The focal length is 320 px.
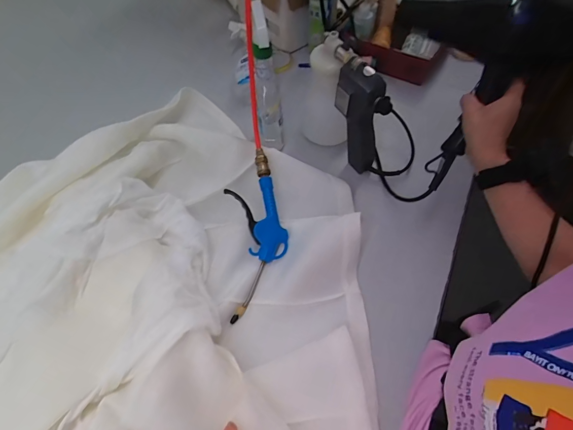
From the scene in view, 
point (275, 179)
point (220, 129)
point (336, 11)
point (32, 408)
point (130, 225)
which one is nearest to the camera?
point (32, 408)

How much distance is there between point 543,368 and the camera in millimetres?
230

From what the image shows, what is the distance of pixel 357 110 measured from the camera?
0.525 metres

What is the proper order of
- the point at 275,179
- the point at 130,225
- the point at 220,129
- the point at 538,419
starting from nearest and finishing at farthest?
the point at 538,419 < the point at 130,225 < the point at 275,179 < the point at 220,129

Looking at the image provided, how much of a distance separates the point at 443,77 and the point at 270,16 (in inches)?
16.64

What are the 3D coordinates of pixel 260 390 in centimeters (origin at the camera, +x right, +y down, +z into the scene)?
(-3.4, 22.8, 42.0)

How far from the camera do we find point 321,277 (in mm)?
514

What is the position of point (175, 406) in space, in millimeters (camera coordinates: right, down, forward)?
(-133, 229, 386)

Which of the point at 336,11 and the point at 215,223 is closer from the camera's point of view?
the point at 215,223

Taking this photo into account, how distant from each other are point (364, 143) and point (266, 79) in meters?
0.208

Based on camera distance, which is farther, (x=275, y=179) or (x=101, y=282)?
(x=275, y=179)

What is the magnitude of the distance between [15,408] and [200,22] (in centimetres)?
96.5

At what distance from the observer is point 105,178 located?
52.5 centimetres

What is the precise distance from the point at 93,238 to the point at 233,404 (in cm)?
29.7

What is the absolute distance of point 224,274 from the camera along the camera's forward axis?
1.677 ft

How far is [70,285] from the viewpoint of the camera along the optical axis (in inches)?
17.39

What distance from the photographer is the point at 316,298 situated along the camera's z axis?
0.500 meters

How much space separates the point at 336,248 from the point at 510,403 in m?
0.311

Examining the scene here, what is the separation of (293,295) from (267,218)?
0.430 ft

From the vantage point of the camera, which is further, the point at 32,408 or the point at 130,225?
the point at 130,225

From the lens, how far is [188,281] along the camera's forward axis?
0.481 meters

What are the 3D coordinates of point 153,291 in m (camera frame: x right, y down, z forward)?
(-0.185, 0.107, 0.451)

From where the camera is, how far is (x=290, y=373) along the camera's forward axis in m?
0.435
